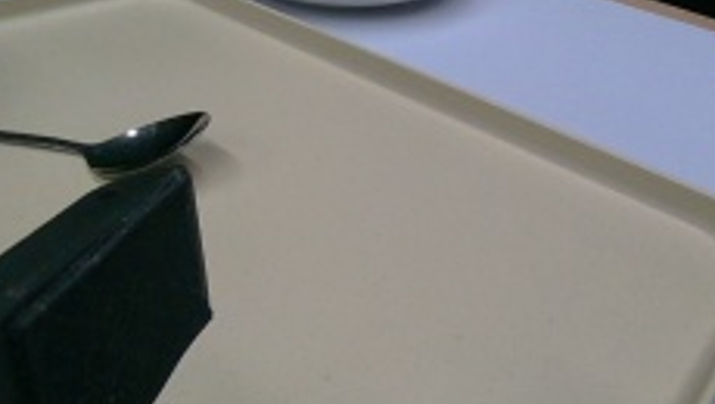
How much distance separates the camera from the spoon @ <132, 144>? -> 10.4 inches
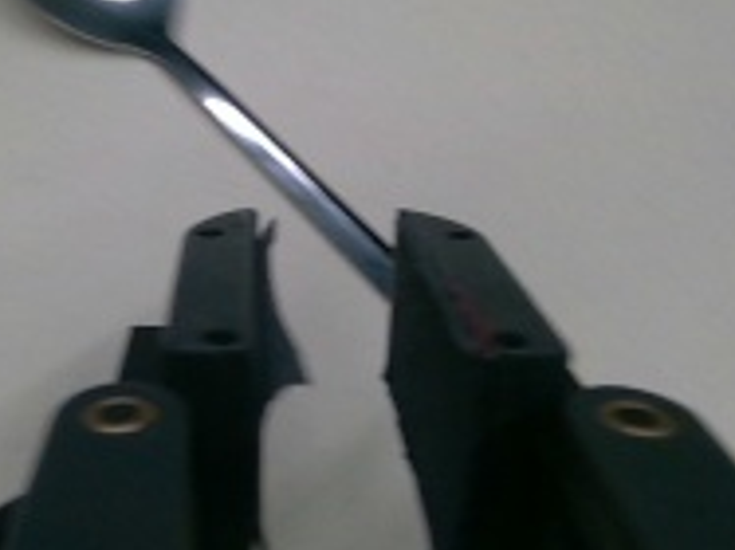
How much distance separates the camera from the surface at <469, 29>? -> 7.1 inches
